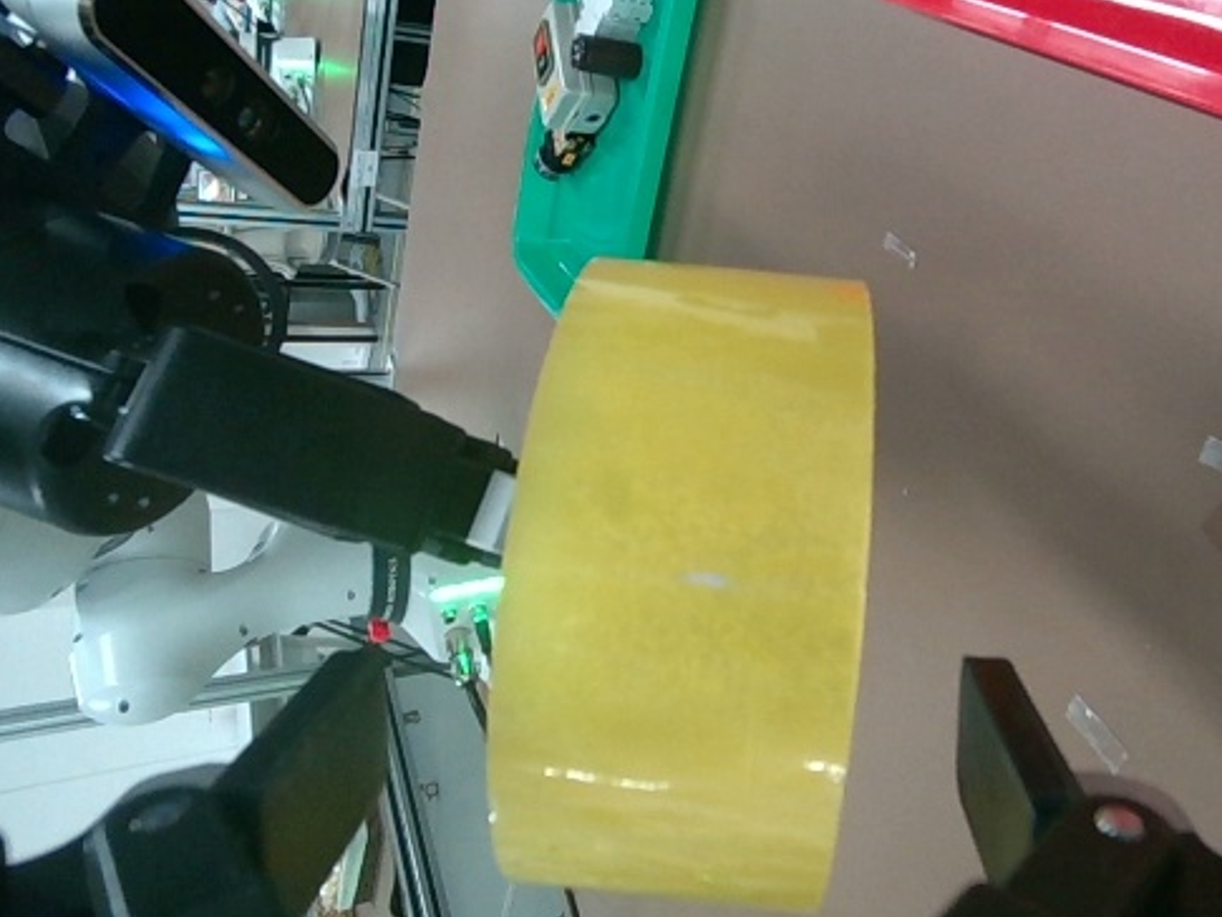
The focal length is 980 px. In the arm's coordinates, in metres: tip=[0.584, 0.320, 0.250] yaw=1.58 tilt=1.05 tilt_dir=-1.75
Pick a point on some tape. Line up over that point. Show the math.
Tape: at (691, 550)
Where the gripper would land: (682, 679)
Error right in the image ≈ 0.015 m
Error up in the image ≈ 0.024 m
Image right, in the arm's axes = (cos(yaw), sin(yaw)) = (cos(1.58), sin(1.58)) = (-0.009, 1.000)
Image up, in the arm's axes = (-sin(yaw), cos(yaw)) = (-1.000, -0.009)
Move = error right · image right + error up · image up = 0.015 · (-0.009, 1.000) + 0.024 · (-1.000, -0.009) = (-0.024, 0.015) m
Target = tip + move = (0.584, 0.320) + (-0.024, 0.015) = (0.560, 0.335) m
Length of the move = √((-0.024)² + 0.015²) = 0.028 m
Lined up before moving (within 0.02 m)? 0.028 ≥ 0.02, so no
